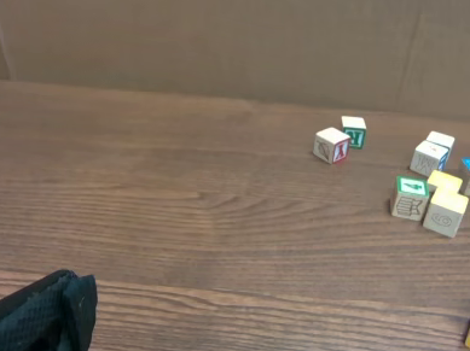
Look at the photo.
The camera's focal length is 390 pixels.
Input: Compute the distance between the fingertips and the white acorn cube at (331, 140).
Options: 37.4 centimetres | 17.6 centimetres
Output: 37.4 centimetres
